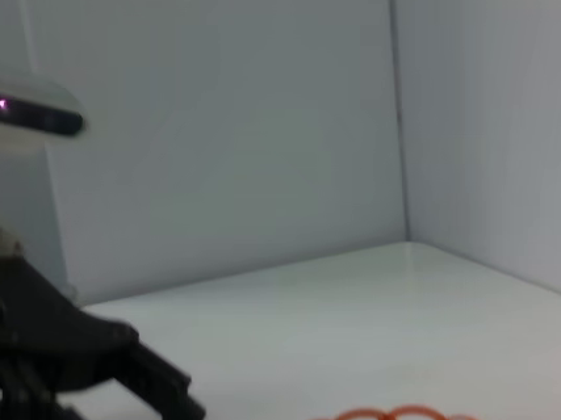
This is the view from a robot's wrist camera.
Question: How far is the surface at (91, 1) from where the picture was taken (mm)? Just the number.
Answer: 764

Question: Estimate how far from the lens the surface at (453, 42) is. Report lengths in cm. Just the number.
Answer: 80.3

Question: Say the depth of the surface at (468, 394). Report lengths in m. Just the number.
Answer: 0.549

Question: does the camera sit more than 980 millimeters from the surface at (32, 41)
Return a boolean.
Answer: false

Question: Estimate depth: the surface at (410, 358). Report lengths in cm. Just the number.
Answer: 61.4

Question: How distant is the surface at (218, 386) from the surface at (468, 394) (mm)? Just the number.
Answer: 178

